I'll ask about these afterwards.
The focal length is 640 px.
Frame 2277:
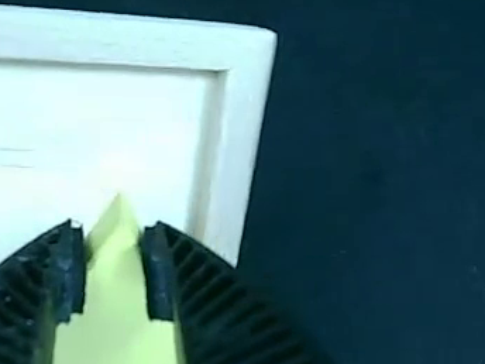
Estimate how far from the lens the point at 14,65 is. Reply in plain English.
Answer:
Close to 0.14 m.
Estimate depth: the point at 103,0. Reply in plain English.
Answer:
The depth is 0.14 m.
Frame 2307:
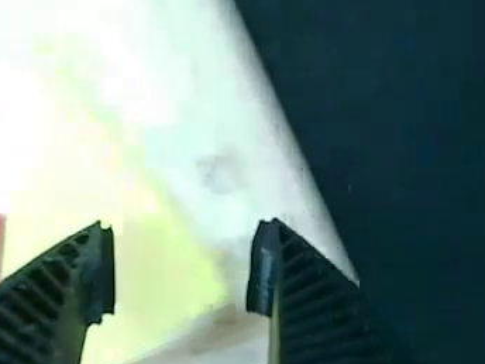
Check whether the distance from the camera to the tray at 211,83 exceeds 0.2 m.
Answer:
no
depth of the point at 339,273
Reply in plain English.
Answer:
Around 0.11 m.
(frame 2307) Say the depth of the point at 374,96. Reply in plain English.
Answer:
The depth is 0.14 m.
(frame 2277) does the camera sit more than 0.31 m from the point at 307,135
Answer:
no
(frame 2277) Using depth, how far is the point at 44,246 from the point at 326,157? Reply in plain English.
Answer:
Straight line: 0.09 m.
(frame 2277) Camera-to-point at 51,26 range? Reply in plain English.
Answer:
The camera is 0.14 m from the point at 51,26.
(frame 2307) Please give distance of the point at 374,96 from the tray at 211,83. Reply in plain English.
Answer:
approx 0.04 m
